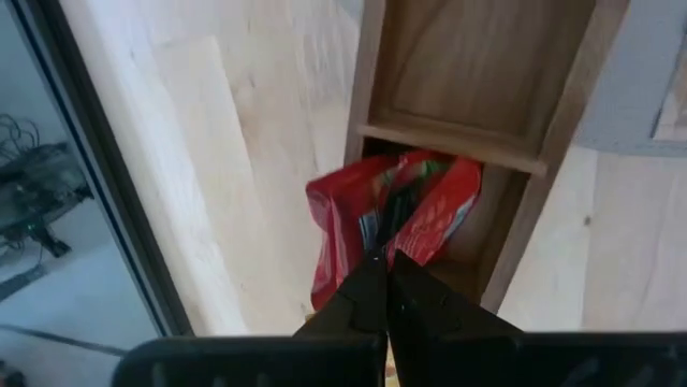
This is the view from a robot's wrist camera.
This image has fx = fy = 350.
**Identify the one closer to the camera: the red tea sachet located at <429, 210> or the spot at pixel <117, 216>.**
red tea sachet located at <429, 210>

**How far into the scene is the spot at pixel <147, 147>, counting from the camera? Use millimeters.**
239

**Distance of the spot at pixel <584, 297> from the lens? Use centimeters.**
18.3

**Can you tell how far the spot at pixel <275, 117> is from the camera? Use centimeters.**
19.8

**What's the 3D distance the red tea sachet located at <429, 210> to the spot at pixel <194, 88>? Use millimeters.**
165

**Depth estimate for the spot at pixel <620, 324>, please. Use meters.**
0.182

